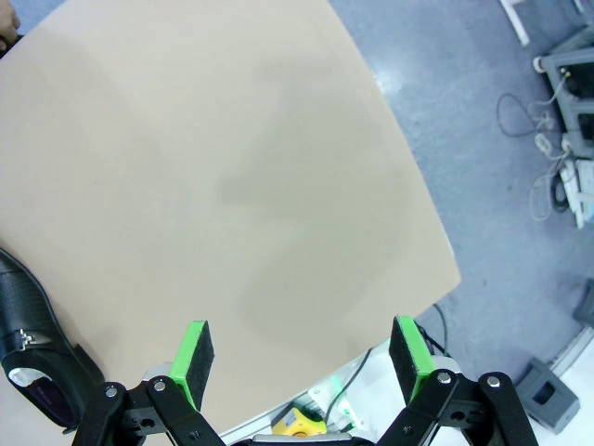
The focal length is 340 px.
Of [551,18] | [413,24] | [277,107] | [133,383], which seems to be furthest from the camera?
[551,18]

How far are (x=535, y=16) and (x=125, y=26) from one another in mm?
2149

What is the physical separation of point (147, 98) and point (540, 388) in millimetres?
2634

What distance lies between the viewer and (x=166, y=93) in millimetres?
320

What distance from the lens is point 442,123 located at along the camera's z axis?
134.2cm

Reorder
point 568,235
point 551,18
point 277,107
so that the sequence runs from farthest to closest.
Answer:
1. point 568,235
2. point 551,18
3. point 277,107

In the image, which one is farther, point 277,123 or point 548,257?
point 548,257

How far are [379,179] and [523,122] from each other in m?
1.595

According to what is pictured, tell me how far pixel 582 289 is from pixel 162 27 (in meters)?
2.887

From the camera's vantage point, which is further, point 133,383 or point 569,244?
point 569,244

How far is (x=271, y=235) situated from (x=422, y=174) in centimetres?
117.4

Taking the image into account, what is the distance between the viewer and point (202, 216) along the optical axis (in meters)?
0.358

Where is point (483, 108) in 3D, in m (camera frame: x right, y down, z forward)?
(0.889, -0.574, 1.367)

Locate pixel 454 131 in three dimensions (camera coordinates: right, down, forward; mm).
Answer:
(710, -437, 1362)

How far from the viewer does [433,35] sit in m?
1.249

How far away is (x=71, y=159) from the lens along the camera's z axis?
311mm

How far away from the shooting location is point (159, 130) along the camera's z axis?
327 mm

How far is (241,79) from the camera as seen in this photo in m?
0.333

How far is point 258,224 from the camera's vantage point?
1.223ft

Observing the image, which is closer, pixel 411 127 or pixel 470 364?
pixel 411 127

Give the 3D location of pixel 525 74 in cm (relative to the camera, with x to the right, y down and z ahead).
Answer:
(123.1, -82.6, 137.8)

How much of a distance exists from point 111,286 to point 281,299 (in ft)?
0.672

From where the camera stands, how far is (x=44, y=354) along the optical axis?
0.282 m
